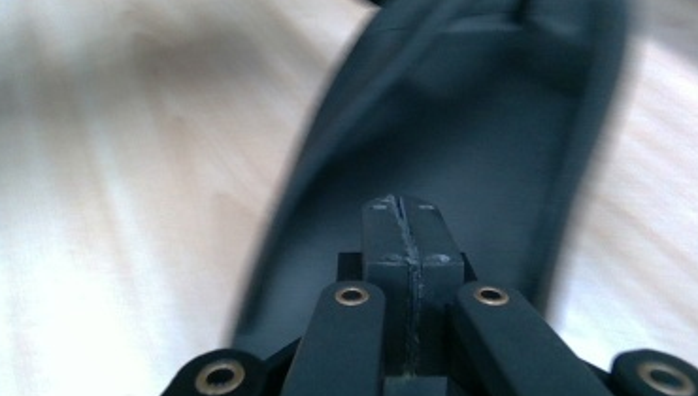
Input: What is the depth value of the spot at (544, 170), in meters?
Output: Maybe 0.164 meters.
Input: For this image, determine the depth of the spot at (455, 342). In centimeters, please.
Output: Somewhere near 7.4 centimeters.
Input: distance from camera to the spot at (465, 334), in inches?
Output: About 2.6 inches from the camera.
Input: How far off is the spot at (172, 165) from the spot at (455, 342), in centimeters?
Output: Roughly 17.2 centimeters in a straight line.
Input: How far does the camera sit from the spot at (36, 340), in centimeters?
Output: Around 17.0 centimeters.
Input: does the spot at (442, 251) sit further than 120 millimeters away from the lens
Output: no
